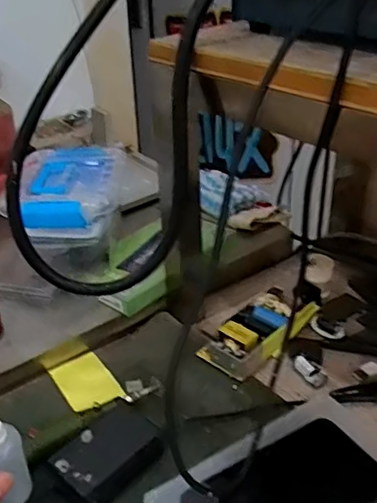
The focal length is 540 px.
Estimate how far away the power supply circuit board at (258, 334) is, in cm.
55.6
